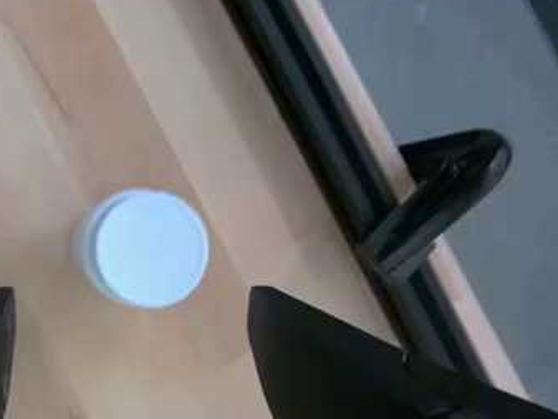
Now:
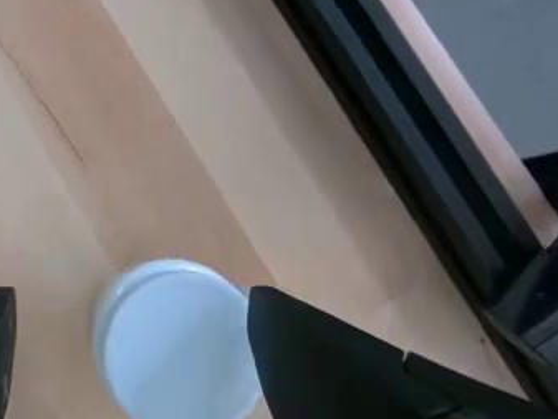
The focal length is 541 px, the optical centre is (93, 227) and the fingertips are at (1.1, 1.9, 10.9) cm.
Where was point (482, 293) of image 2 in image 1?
[358, 236]
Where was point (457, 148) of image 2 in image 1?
[349, 129]
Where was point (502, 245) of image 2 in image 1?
[374, 202]
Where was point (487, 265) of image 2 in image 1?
[363, 215]
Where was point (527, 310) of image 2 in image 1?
[384, 247]
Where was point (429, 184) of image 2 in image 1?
[328, 155]
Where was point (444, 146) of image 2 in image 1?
[340, 128]
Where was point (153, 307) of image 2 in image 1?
[133, 217]
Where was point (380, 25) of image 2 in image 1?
[301, 34]
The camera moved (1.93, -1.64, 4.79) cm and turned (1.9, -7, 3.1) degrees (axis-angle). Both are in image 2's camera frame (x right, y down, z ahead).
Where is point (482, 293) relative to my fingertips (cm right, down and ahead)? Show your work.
Same point in image 1: (358, 236)
Lens distortion: small
With the camera's turn undone = (358, 236) rotated by (-1.9, 7, -3.1) degrees = (446, 238)
Parallax in y = 238 - 293 = -55 px
Pixels from centre = 238 - 227 = 11 px
Depth = (focal length · move down - pixels from centre · move ahead) / parallax = (541 · (-1.64) - 11 · 4.79) / (-55) = (-887.24 - 52.69) / (-55) = -939.93 / (-55) = 17.1 cm
Right of the camera ≈ 12.5 cm
Down from the camera ≈ 2.1 cm
Offset = (right, down, depth) - fingertips = (12.5, 2.1, 17.1) - (1.1, 1.9, 10.9) = (11.4, 0.2, 6.2) cm
If I closed now, would that point be between the fingertips? no
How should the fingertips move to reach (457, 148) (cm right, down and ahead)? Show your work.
Same point in image 1: (349, 129)
Lens distortion: small, but the shift is too small to rely on once the turn is undone
Depth ≈ 16.7 cm
Right of the camera ≈ 11.4 cm
Down from the camera ≈ -2.5 cm
Offset = (right, down, depth) - fingertips = (11.4, -2.5, 16.7) - (1.1, 1.9, 10.9) = (10.3, -4.4, 5.8) cm
If I closed now, would that point be between the fingertips? no
